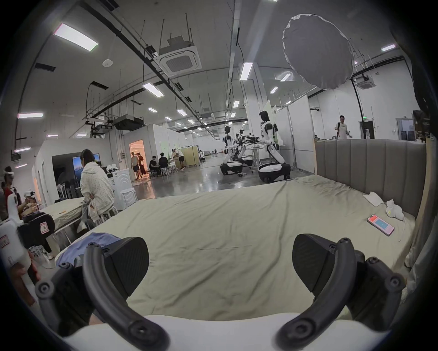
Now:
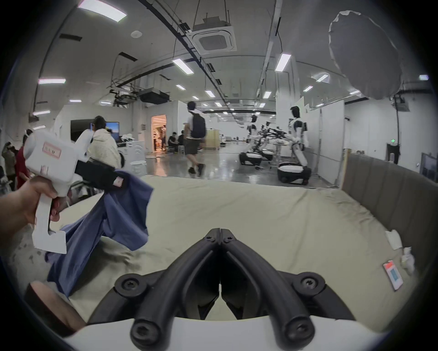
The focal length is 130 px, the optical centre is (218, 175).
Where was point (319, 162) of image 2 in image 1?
[296, 156]
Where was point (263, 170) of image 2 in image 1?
[246, 176]
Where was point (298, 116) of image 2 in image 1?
[267, 119]
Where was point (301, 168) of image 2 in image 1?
[280, 165]
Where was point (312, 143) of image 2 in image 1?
[286, 140]
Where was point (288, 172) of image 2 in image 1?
[268, 172]
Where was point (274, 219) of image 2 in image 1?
[247, 210]
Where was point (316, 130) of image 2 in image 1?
[288, 127]
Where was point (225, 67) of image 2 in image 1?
[193, 85]
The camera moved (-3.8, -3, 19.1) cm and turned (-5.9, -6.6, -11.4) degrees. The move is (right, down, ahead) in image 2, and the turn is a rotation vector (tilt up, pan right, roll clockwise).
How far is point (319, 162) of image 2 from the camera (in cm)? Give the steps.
In image 1: (296, 156)
Lens distortion: too large to triangulate
Depth ≈ 276.8 cm
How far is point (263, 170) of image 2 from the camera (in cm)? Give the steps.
In image 1: (246, 176)
Lens distortion: small
Corrected for the turn = (246, 176) rotated by (5.9, 6.6, 11.4) degrees = (263, 170)
Parallax in x = 263 - 263 = 0 px, too small to triangulate
Depth ≈ 345.6 cm
